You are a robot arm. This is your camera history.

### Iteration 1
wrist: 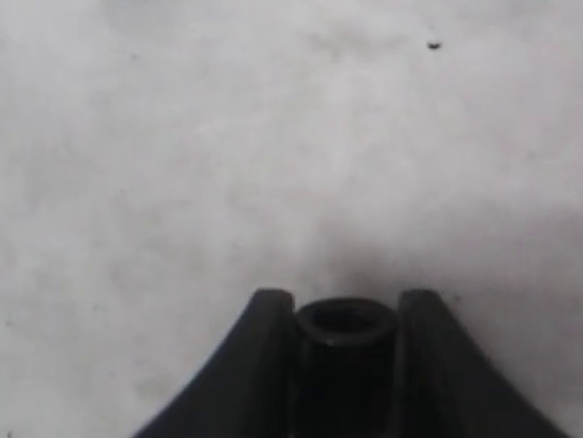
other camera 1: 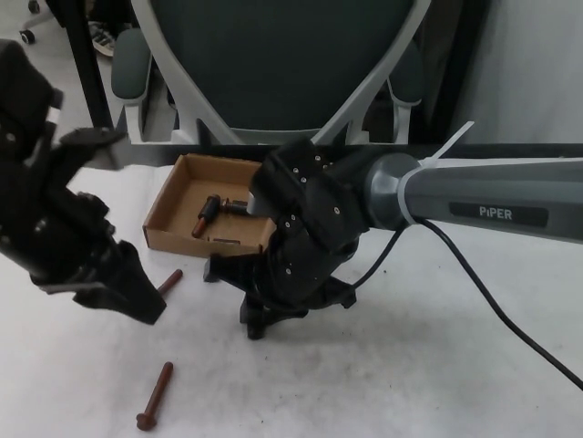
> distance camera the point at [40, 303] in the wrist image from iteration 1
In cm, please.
about 16.2 centimetres
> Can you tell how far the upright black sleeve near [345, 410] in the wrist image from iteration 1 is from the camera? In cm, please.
about 10.7 centimetres

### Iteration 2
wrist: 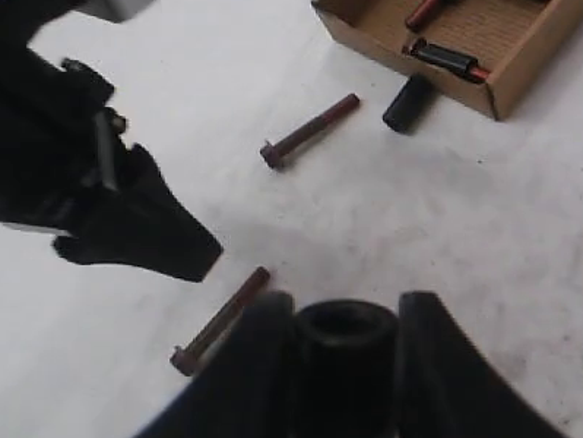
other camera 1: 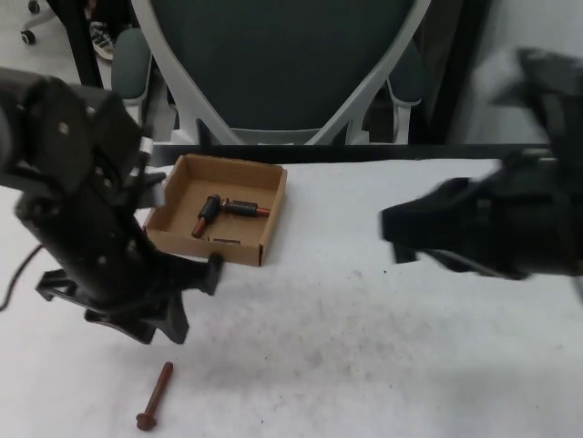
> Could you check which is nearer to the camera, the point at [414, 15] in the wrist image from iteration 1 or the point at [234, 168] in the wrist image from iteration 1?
the point at [414, 15] in the wrist image from iteration 1
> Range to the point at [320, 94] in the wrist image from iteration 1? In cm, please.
about 12.2 centimetres
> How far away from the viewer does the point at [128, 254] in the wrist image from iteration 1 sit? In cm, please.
about 14.8 centimetres
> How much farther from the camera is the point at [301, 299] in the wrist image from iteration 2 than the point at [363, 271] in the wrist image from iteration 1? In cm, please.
30.0 centimetres
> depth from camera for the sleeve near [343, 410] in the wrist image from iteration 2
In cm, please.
about 10.8 centimetres
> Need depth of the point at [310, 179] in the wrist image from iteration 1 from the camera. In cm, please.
about 12.7 centimetres
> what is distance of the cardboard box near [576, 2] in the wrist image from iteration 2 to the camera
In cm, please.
about 40.0 centimetres
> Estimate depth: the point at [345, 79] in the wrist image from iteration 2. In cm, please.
about 48.4 centimetres
